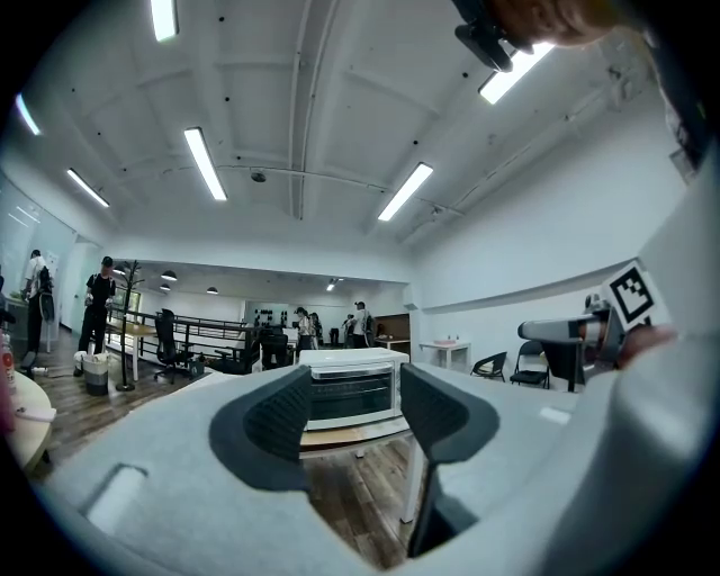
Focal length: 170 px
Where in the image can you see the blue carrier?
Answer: Not found.
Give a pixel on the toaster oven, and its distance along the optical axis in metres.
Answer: (351, 388), 0.56m
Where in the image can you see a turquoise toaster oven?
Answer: No turquoise toaster oven visible.
